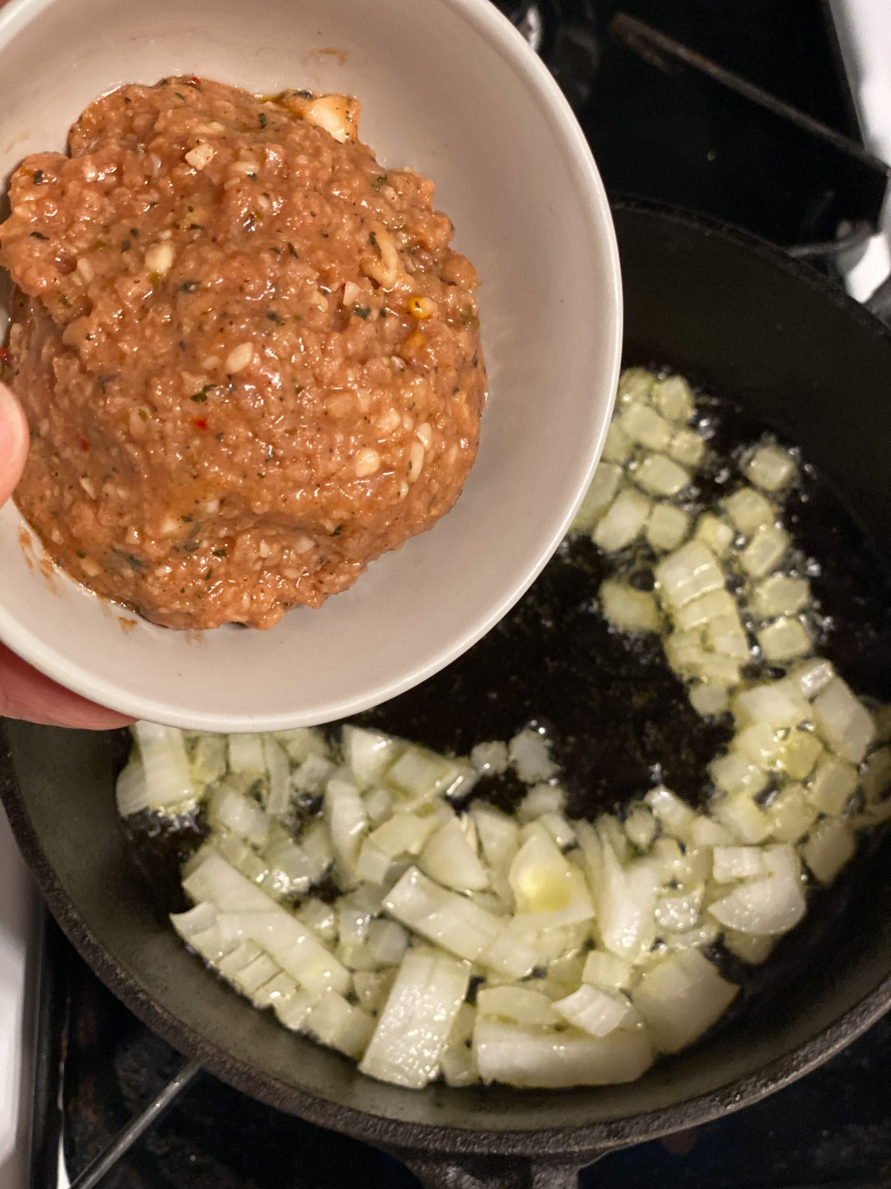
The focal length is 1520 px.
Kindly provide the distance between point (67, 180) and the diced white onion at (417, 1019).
23.0 centimeters

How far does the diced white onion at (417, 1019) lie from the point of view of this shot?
39.7 centimeters

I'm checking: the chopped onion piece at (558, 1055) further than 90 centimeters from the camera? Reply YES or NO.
NO

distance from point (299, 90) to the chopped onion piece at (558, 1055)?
24.6 centimeters

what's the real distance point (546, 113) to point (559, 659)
18.0 centimeters

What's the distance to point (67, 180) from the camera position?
28.1 centimeters

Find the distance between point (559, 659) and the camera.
43.1 centimeters

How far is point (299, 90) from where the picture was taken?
30.4 centimeters

